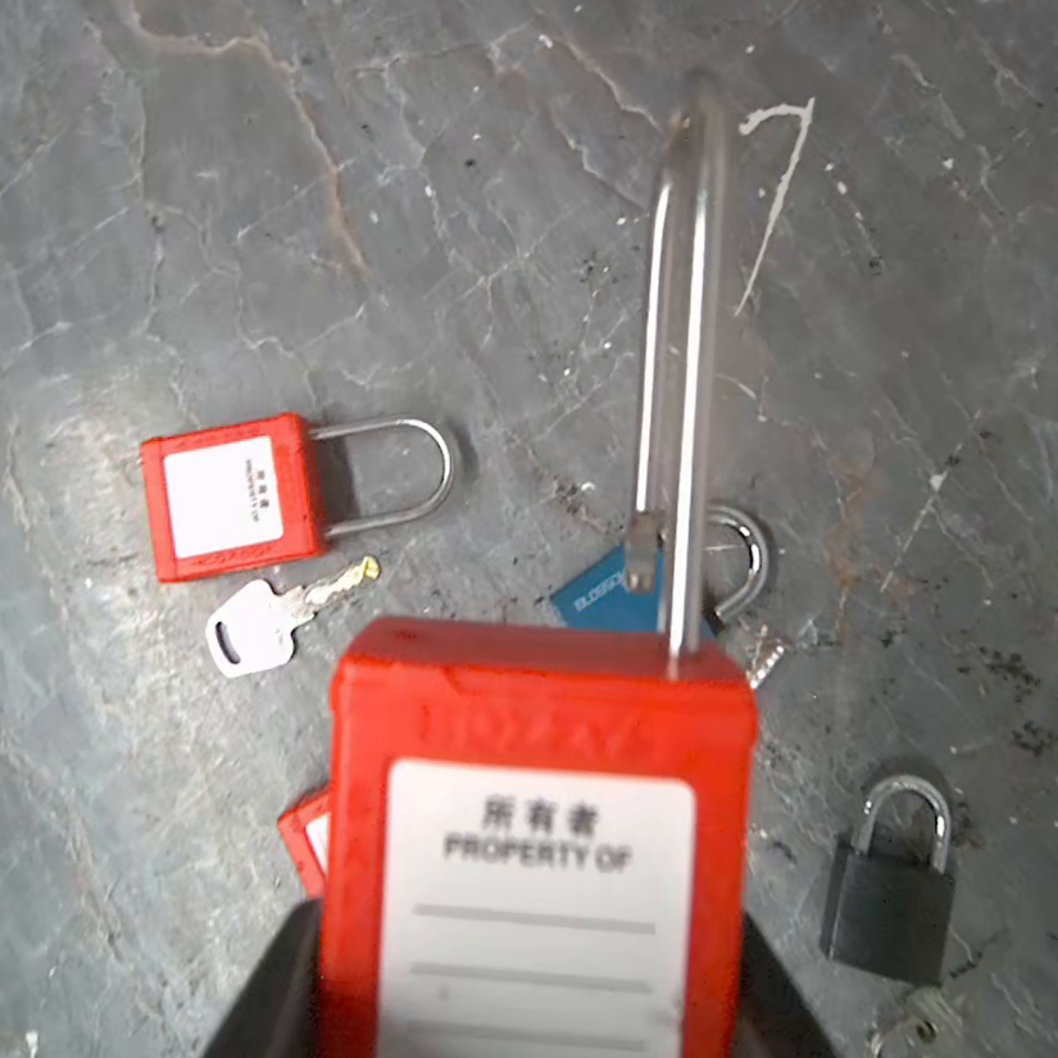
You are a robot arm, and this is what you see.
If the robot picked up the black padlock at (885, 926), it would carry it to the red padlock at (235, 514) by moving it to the left in the frame.
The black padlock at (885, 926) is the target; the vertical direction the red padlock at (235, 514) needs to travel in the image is down.
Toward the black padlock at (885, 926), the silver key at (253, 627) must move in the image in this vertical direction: down.
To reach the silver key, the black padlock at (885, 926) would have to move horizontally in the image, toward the left.
